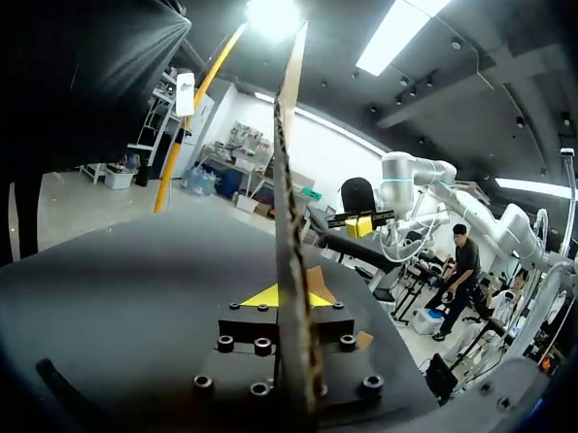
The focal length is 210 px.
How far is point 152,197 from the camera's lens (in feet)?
7.980

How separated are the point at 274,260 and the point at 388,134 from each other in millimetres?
5054

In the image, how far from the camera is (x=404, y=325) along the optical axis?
1.965m

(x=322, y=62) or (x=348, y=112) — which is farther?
(x=348, y=112)

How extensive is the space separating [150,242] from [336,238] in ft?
3.885

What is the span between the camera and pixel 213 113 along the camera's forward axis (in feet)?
13.241

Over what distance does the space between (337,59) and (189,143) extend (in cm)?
333.2

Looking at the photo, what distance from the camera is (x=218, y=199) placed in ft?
13.043

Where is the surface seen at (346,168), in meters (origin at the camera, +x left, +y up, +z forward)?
(-1.400, 1.168, 4.778)

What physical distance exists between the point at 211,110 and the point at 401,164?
4.584 metres

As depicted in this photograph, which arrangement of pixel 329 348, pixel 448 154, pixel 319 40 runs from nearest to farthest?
pixel 329 348
pixel 319 40
pixel 448 154

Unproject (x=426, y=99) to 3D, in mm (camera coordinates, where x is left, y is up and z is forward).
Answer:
(-2088, 1741, 2193)

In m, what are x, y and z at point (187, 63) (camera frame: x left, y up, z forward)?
(2.272, 3.390, 3.195)

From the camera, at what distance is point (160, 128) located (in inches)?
105.92

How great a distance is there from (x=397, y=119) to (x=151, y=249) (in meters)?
4.349

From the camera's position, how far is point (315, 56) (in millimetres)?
2840

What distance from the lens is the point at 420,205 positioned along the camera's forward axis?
6.068 feet

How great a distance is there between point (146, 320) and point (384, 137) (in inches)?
209.97

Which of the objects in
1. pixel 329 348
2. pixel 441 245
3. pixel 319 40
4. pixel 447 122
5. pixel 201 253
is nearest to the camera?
pixel 329 348

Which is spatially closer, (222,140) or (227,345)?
(227,345)

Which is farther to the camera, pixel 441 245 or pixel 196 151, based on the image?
pixel 441 245

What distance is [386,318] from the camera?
0.446m

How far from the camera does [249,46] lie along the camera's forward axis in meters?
2.966
